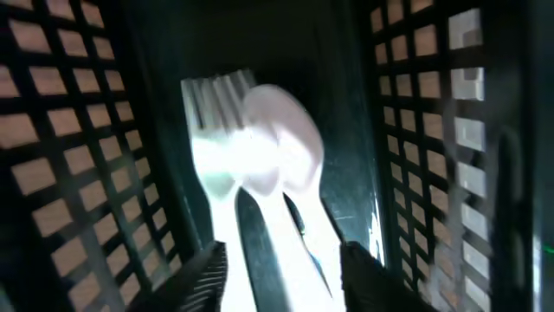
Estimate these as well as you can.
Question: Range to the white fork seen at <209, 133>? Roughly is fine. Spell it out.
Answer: Twelve centimetres.

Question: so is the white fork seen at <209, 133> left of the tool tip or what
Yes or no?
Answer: Yes.

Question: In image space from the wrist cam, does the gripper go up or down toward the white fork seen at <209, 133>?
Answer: Up.

